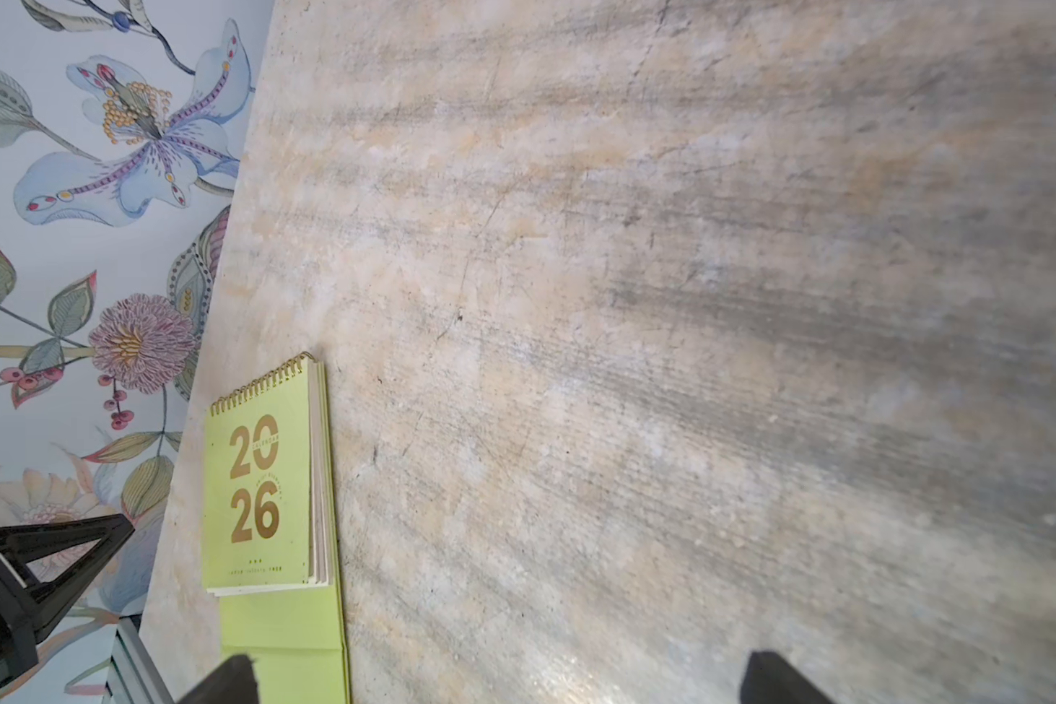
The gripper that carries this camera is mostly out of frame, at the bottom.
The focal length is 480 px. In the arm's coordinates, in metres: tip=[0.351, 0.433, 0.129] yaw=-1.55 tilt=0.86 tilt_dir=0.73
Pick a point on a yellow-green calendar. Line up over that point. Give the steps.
Yellow-green calendar: at (259, 495)
Spot straight below the gripper: (674, 597)
Error right in the picture ≈ -0.276 m
Error up in the picture ≈ 0.034 m
Picture right, in the arm's axes = (cos(yaw), sin(yaw)) = (cos(-1.55), sin(-1.55)) = (0.021, -1.000)
Picture up, in the arm's axes = (-sin(yaw), cos(yaw)) = (1.000, 0.021)
Move = error right × picture right + error up × picture up = -0.276 × (0.021, -1.000) + 0.034 × (1.000, 0.021) = (0.028, 0.277) m
New position = tip + move = (0.351, 0.433) + (0.028, 0.277) = (0.379, 0.710) m
Distance to move = √(0.028² + 0.277²) = 0.278 m
Lined up before moving (within 0.02 m)? 0.278 ≥ 0.02, so no
